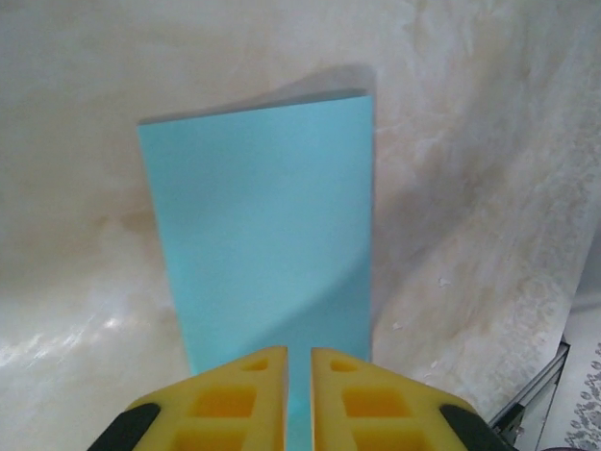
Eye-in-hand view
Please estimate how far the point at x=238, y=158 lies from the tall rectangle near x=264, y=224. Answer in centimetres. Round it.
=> 3 cm
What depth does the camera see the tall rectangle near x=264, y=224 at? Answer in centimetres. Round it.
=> 14 cm
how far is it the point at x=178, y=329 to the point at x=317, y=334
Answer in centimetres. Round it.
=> 7 cm
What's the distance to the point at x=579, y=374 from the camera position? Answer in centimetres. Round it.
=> 64 cm
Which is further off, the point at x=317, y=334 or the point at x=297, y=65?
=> The point at x=317, y=334
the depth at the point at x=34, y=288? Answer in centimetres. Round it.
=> 10 cm
